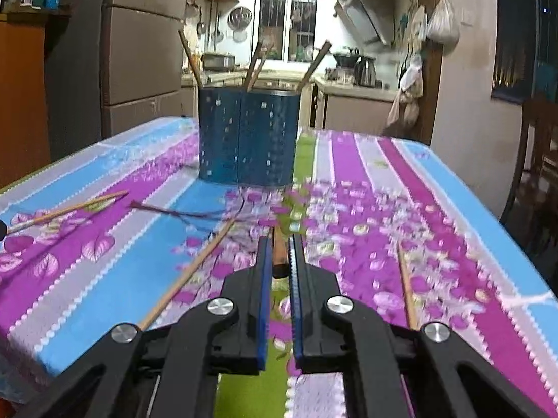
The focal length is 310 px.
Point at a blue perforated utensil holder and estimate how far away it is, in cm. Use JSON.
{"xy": [248, 140], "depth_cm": 43.6}
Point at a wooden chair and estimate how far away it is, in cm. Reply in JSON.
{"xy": [537, 140], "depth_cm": 144.2}
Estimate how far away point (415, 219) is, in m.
0.390
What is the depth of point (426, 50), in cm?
146.1
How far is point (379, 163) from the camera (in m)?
0.613
